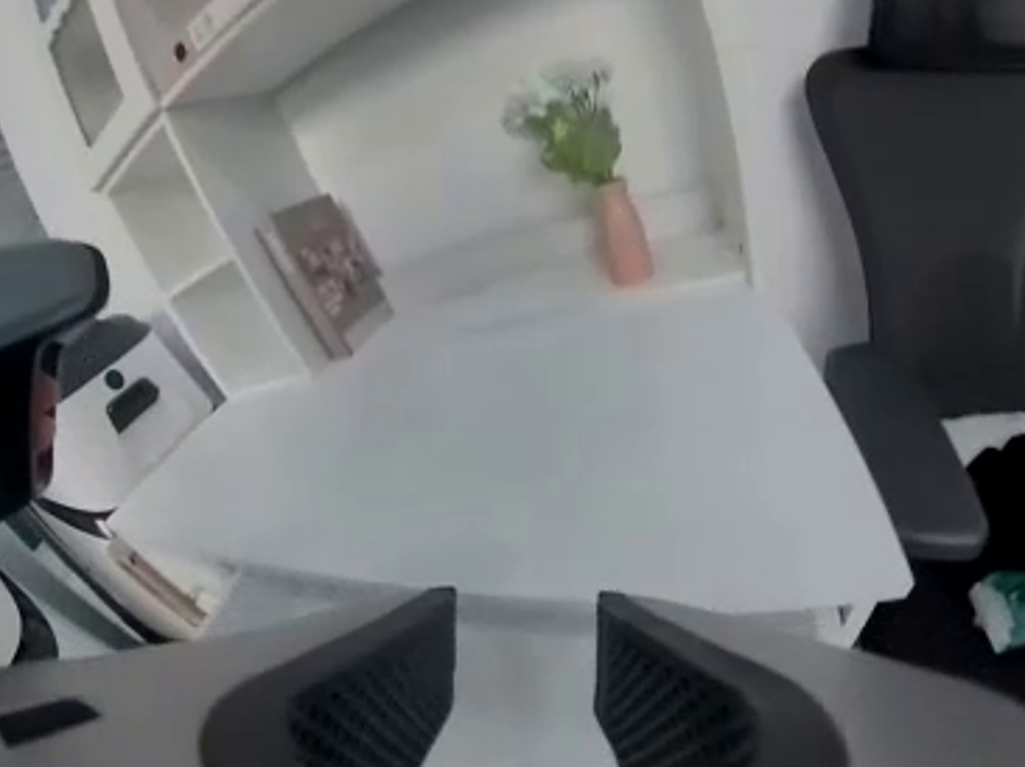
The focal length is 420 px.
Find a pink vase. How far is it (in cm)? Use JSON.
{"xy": [623, 230], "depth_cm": 51.1}
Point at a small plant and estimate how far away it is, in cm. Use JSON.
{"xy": [561, 113], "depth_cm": 43.2}
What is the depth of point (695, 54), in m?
0.399
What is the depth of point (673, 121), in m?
0.560
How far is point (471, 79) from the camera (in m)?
0.584
